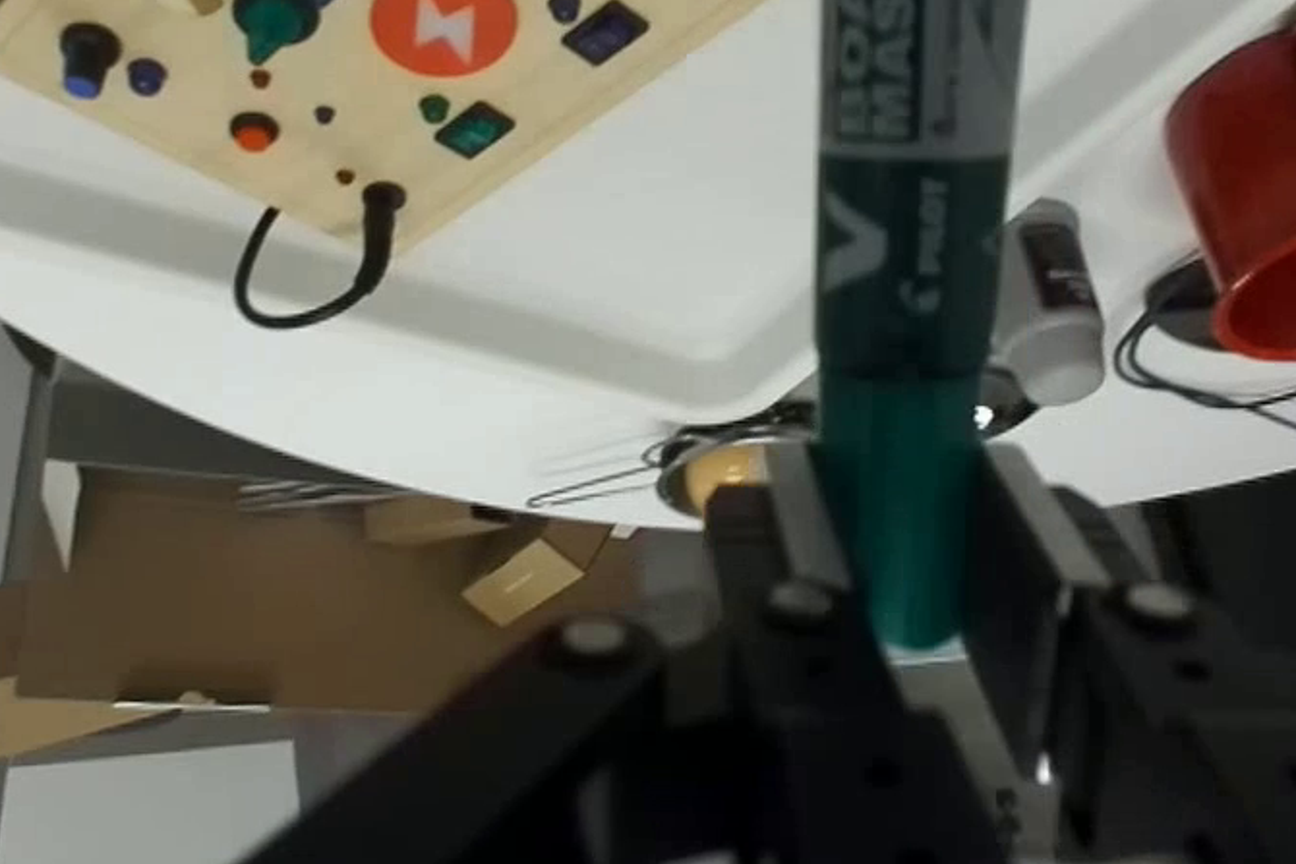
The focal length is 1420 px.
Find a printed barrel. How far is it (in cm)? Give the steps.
Position in the image: (927, 53)
Edges: (819, 156), (1008, 168)
Apparent size = √((1008 − 819)² + (168 − 156)²) = 189 px
Real size ≈ 1.9 cm
Distance = focal length × real size / apparent size = 1420 × 1.9 / 189 = 14.3 cm
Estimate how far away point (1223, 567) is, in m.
1.027
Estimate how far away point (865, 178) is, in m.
0.145
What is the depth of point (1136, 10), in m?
0.439
